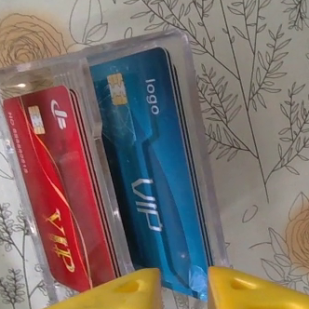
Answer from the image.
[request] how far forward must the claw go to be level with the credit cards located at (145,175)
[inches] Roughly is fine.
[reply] 2 inches.
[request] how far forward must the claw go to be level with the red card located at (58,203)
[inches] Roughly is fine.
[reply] 2 inches.
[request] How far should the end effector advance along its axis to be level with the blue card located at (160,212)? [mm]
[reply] 39 millimetres.
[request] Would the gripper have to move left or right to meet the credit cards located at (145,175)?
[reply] Left.
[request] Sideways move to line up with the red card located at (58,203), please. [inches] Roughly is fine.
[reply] Left: 2 inches.
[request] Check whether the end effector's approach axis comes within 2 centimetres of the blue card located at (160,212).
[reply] Yes.
